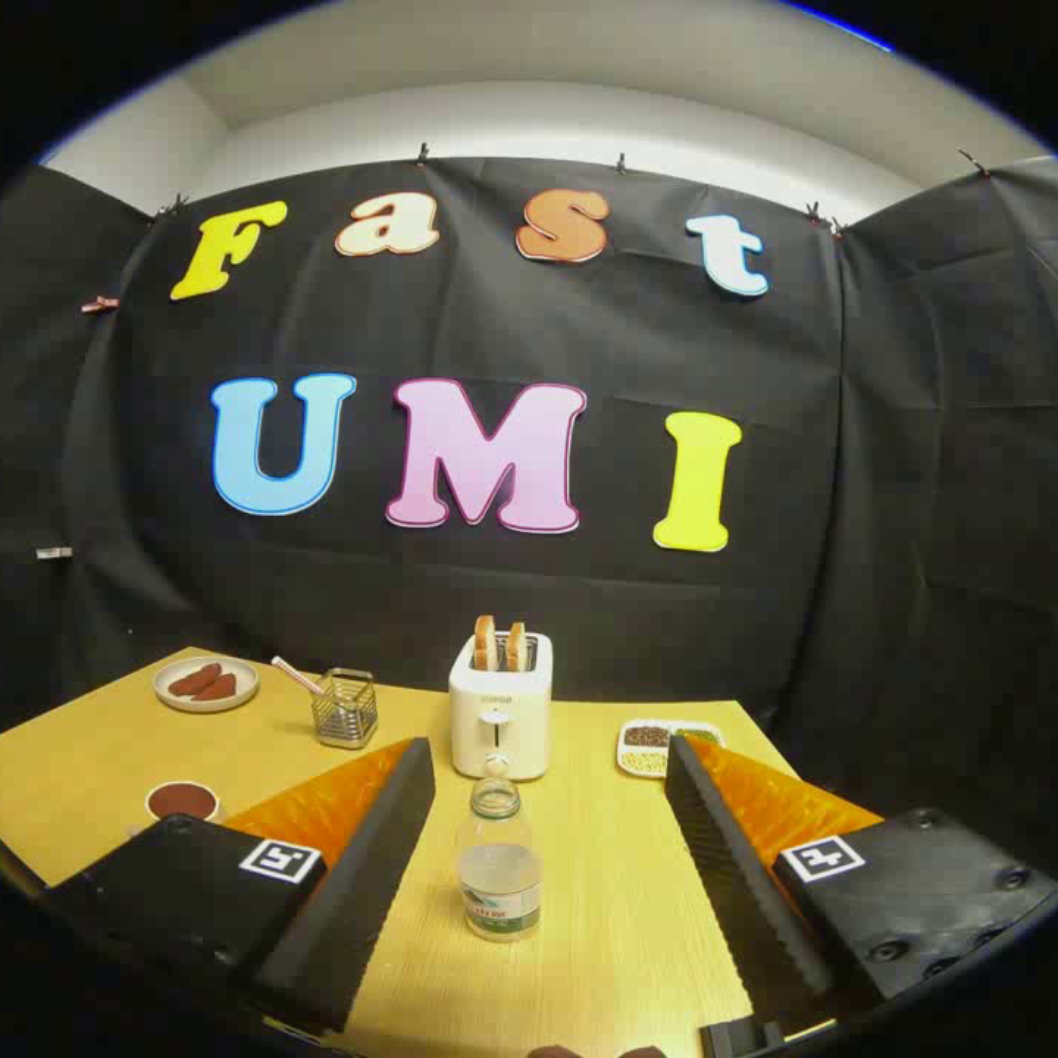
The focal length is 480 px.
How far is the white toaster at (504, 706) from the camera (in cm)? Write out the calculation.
Real span ≈ 11.0 cm
Opposite edges: (451, 706), (550, 706)
Span in pixels = 550 - 451 = 99 px
Distance from the camera = focal length * real span / span in pixels = 480 * 11.0 / 99 = 53.3 cm
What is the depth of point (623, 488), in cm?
83.8
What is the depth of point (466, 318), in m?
0.786
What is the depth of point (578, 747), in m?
0.608
